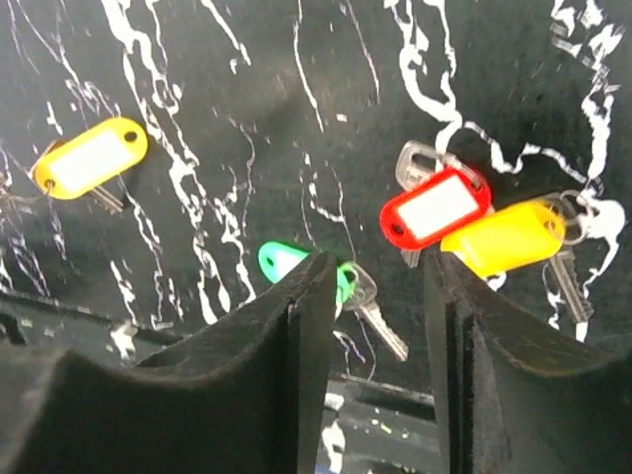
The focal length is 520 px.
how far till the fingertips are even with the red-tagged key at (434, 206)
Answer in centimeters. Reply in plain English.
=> I'd say 3 centimetres.
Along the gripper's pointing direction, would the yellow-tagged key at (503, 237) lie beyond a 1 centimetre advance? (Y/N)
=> Y
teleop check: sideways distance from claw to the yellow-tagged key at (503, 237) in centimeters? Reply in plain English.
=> Estimate: 5 centimetres to the right.
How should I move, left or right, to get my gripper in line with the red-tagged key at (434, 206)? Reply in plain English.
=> right
